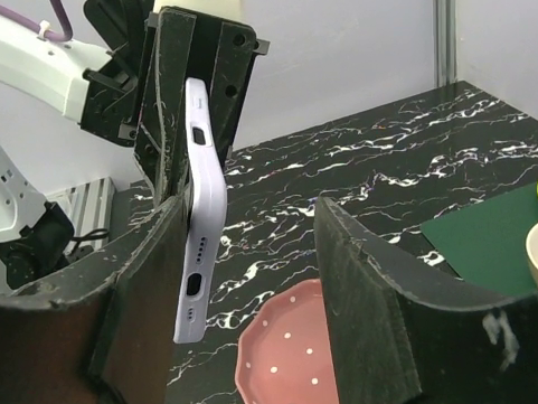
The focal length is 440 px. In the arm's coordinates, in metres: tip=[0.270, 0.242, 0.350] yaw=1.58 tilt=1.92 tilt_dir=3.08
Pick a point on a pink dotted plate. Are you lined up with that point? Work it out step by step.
Pink dotted plate: at (284, 367)
Going straight down, the gripper lands: below the image
Error right in the image ≈ -0.031 m
Error up in the image ≈ 0.159 m
Image right, in the arm's axes = (cos(yaw), sin(yaw)) = (cos(1.58), sin(1.58)) = (-0.009, 1.000)
Image up, in the arm's axes = (-sin(yaw), cos(yaw)) = (-1.000, -0.009)
Move = error right × image right + error up × image up = -0.031 × (-0.009, 1.000) + 0.159 × (-1.000, -0.009) = (-0.159, -0.032) m
Target = tip + move = (0.270, 0.242) + (-0.159, -0.032) = (0.111, 0.210) m
Length of the move = √((-0.159)² + (-0.032)²) = 0.162 m
Lined up (within 0.02 m)? 0.162 ≥ 0.02, so no
